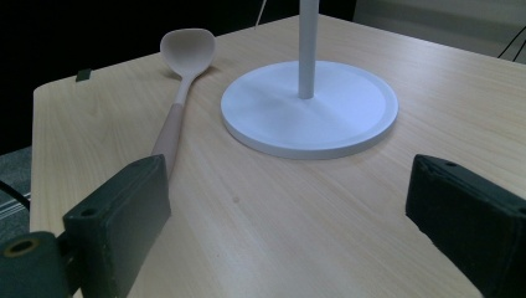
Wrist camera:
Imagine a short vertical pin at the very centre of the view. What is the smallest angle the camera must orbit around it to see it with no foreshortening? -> 40 degrees
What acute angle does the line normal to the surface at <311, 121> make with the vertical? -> 1 degree
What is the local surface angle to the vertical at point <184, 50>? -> 18 degrees
